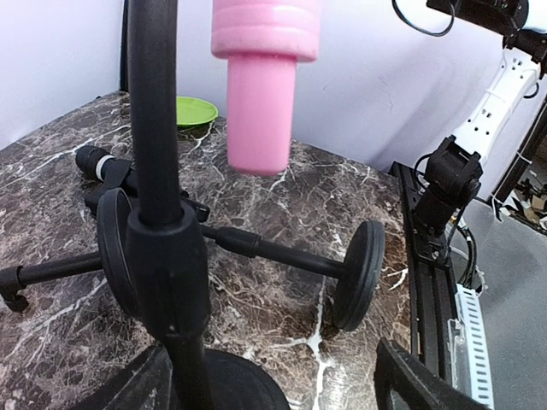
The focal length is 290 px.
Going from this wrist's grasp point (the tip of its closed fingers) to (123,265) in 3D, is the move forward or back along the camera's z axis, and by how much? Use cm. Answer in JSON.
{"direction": "forward", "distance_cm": 8.6}

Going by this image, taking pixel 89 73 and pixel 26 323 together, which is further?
pixel 89 73

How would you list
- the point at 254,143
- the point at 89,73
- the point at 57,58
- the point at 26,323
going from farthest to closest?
1. the point at 89,73
2. the point at 57,58
3. the point at 26,323
4. the point at 254,143

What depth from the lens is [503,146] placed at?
510 mm

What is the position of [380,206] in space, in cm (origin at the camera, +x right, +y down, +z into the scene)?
(19.5, 0.0, 47.4)

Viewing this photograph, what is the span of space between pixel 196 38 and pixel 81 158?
422mm

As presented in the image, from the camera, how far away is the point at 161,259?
68 millimetres

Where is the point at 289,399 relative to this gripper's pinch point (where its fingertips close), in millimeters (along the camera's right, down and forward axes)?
(17, 111, 120)

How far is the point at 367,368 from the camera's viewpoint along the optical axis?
0.807 feet

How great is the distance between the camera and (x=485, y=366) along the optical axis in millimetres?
251

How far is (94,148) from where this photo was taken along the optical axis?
0.358 m

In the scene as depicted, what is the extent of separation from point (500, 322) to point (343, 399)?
0.286 meters

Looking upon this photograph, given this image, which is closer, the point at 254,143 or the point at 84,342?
the point at 254,143

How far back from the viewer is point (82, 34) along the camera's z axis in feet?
1.601

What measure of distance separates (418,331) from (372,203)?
0.777ft

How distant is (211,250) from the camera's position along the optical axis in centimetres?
32.8

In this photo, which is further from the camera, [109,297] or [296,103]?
[296,103]

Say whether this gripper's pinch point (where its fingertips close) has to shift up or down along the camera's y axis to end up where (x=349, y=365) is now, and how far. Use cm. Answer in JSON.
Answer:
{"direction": "down", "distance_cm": 10.0}

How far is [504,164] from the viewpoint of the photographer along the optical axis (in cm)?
52.8

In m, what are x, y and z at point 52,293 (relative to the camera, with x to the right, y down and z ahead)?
(-0.216, 0.088, 0.232)

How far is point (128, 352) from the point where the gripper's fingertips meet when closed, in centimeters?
18.8

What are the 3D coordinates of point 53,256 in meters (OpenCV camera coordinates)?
(-0.237, 0.056, 0.264)

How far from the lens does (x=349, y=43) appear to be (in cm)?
52.3

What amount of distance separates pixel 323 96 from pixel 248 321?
1.665ft

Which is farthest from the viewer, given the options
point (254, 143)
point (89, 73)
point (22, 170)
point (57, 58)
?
point (89, 73)

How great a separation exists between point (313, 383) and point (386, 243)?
0.797 ft

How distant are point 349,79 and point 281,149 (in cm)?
56.7
